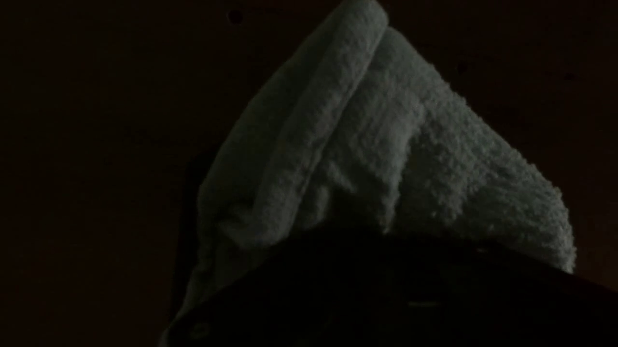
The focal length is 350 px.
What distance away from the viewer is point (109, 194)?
0.256 m

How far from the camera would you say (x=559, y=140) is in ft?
0.862

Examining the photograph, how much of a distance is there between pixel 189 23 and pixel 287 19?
0.065m

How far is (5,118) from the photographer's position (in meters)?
0.240

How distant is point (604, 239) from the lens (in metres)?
0.285

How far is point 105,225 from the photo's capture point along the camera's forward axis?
0.261 meters

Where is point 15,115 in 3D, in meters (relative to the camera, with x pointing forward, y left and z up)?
(0.239, 0.199, 0.040)

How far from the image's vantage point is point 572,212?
278mm

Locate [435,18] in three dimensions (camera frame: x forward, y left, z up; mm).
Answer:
(237, -84, 106)

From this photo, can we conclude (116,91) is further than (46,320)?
No

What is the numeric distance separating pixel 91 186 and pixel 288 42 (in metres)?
0.173

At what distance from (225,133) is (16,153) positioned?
0.472 ft

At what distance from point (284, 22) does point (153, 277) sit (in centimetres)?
21.1

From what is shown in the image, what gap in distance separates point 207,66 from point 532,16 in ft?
0.729

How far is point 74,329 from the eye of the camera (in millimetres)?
280

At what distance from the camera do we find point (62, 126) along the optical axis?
0.243 metres

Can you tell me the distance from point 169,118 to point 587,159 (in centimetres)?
30.8

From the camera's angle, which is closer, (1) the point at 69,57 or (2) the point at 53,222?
(1) the point at 69,57

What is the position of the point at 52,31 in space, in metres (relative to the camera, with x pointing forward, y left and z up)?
(0.229, 0.166, 0.093)

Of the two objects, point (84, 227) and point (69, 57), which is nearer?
point (69, 57)

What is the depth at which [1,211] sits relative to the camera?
255 mm
